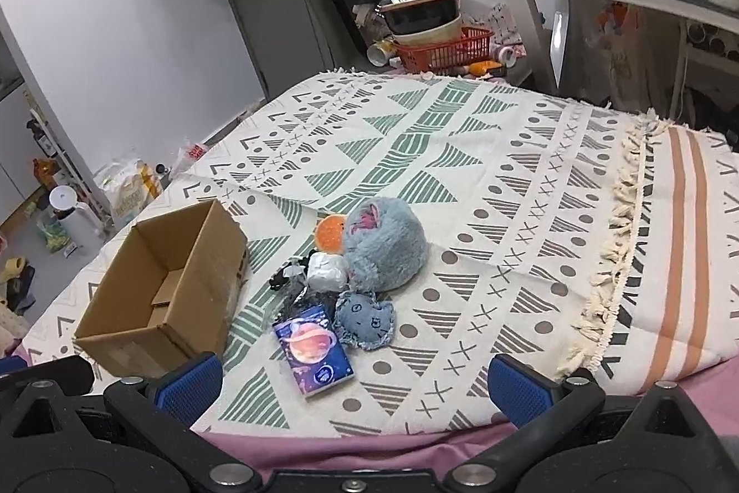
Prompt: If the grey plush toy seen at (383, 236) were turned to face the white kettle, would it be facing to the right or left in the photo?
Response: Left

Prompt: Scanning the image like a line of English text, which would you come to first, the grey plush toy or the white kettle?
Response: The white kettle

